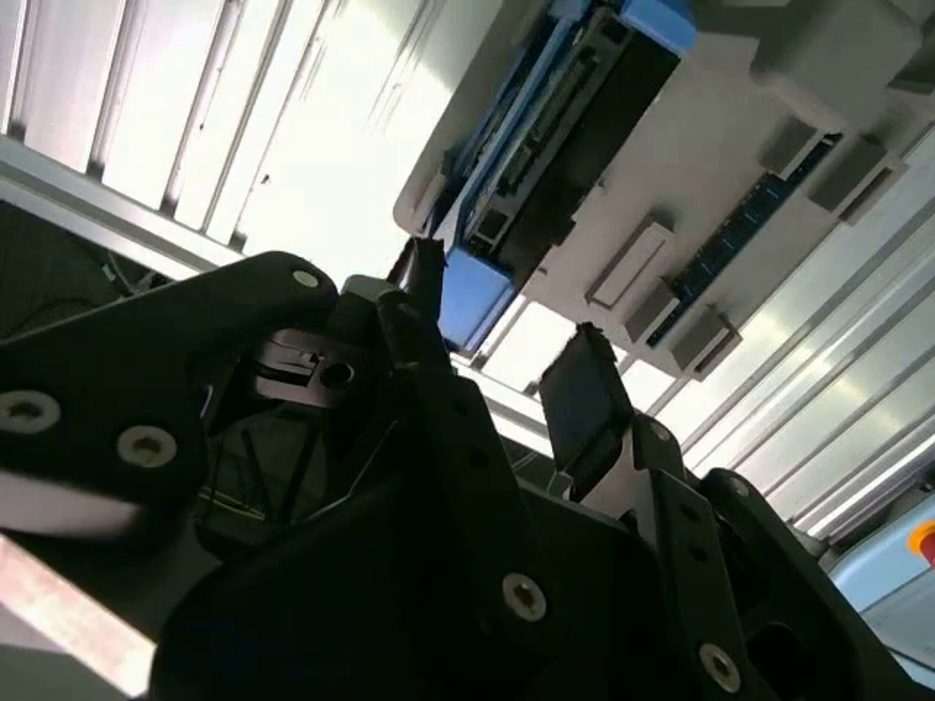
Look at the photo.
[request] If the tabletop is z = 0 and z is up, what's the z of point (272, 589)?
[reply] ~26.9 cm
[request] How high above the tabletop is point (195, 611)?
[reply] ~27.4 cm
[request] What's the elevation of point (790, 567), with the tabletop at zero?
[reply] ~24.3 cm
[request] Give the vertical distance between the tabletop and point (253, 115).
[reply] ~0.0 cm
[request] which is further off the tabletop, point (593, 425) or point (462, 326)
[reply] point (593, 425)
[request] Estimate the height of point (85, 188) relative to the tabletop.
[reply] ~0.0 cm
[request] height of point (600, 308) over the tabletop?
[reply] ~2.0 cm
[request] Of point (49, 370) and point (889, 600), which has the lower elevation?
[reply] point (889, 600)
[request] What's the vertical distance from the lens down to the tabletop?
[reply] ~30.8 cm
